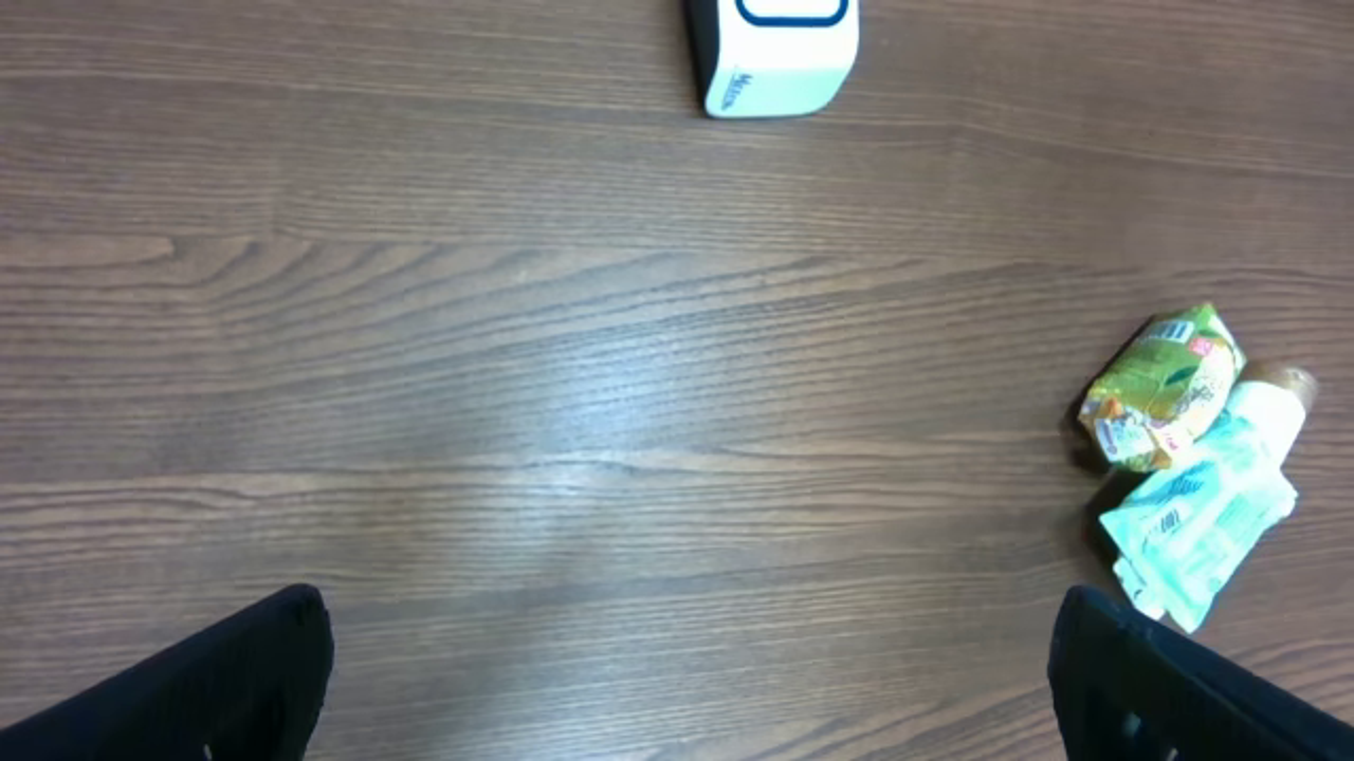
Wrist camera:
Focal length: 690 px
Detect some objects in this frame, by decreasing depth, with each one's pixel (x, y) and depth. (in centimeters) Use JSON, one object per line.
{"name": "green snack packet", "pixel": [1149, 406], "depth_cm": 44.1}
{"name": "white box", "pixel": [754, 58], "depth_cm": 39.5}

